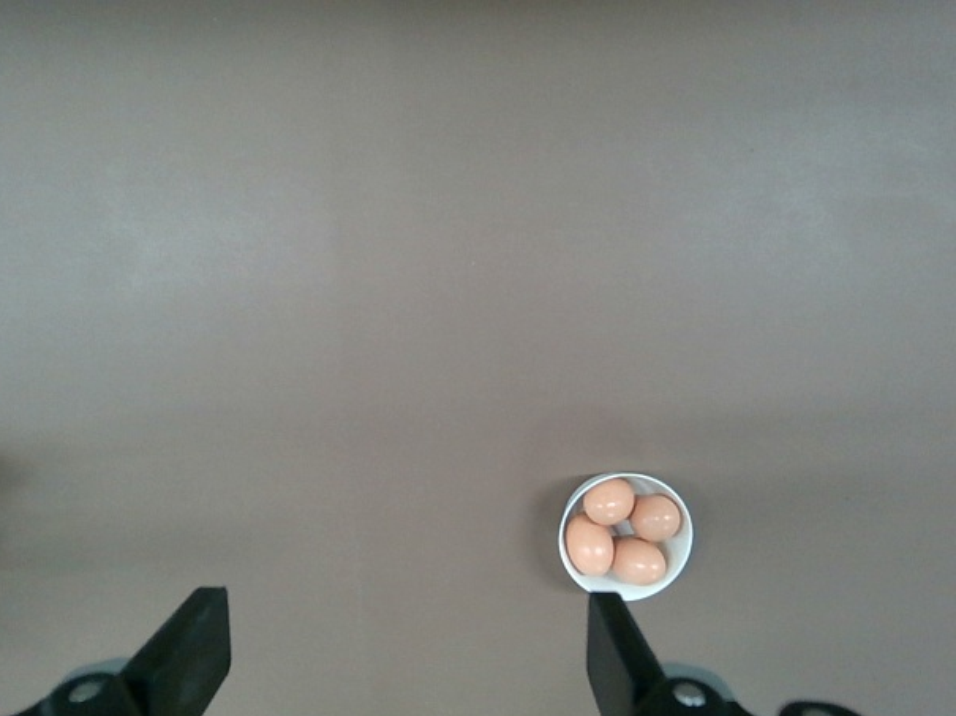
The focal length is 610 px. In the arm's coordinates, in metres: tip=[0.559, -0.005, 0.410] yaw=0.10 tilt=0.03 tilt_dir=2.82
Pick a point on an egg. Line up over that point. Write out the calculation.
Egg: at (588, 541)
Spot straight below the gripper: (448, 399)
Gap right in the image ≈ 0.123 m
Gap up in the image ≈ -0.122 m
Image right, in the arm's axes = (cos(yaw), sin(yaw)) = (cos(0.10), sin(0.10)) = (0.995, 0.100)
Image up, in the arm's axes = (-sin(yaw), cos(yaw)) = (-0.100, 0.995)
Move = gap right × image right + gap up × image up = 0.123 × (0.995, 0.100) + (-0.122) × (-0.100, 0.995) = (0.135, -0.109) m
Goal = tip + move = (0.559, -0.005) + (0.135, -0.109) = (0.694, -0.114) m
Distance to move = √(0.135² + (-0.109)²) = 0.174 m
Lined up to begin with (within 0.02 m)? 0.174 ≥ 0.02, so no
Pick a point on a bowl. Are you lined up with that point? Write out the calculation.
Bowl: at (677, 549)
Spot straight below the gripper: (448, 399)
Gap right in the image ≈ 0.204 m
Gap up in the image ≈ -0.133 m
Image right, in the arm's axes = (cos(yaw), sin(yaw)) = (cos(0.10), sin(0.10)) = (0.995, 0.100)
Image up, in the arm's axes = (-sin(yaw), cos(yaw)) = (-0.100, 0.995)
Move = gap right × image right + gap up × image up = 0.204 × (0.995, 0.100) + (-0.133) × (-0.100, 0.995) = (0.216, -0.112) m
Goal = tip + move = (0.559, -0.005) + (0.216, -0.112) = (0.775, -0.117) m
Distance to move = √(0.216² + (-0.112)²) = 0.243 m
Lined up (within 0.02 m)? 0.243 ≥ 0.02, so no
